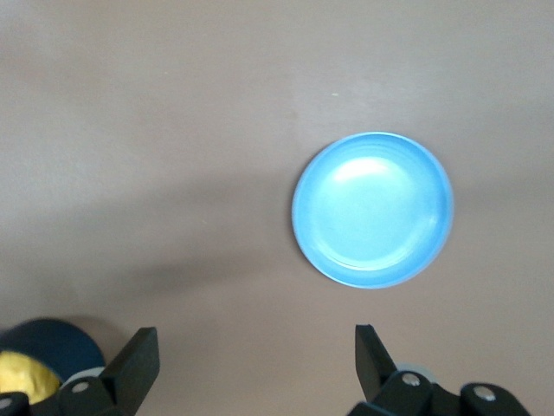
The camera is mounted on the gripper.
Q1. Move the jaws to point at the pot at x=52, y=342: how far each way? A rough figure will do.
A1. That's 0.27 metres left and 0.14 metres down.

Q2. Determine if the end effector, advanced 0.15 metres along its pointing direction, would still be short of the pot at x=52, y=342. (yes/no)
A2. Yes.

